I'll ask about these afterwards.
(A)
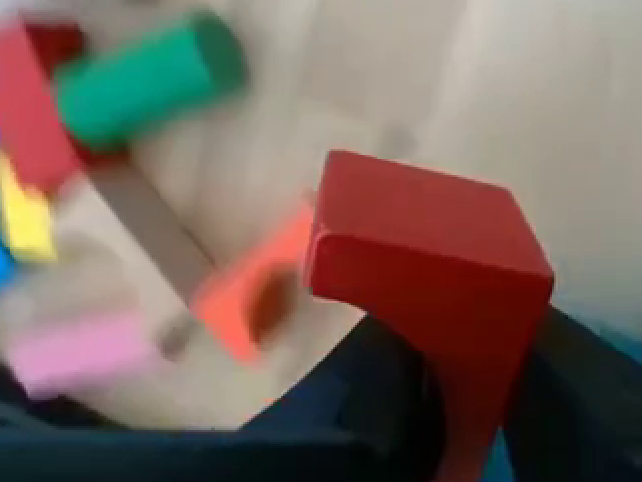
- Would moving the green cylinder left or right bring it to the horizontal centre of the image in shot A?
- Right
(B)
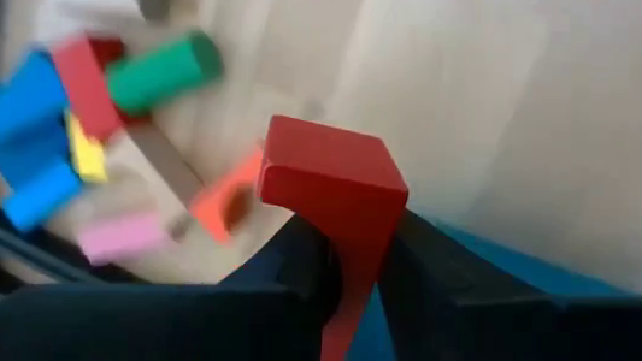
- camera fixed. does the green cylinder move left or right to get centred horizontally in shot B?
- Right
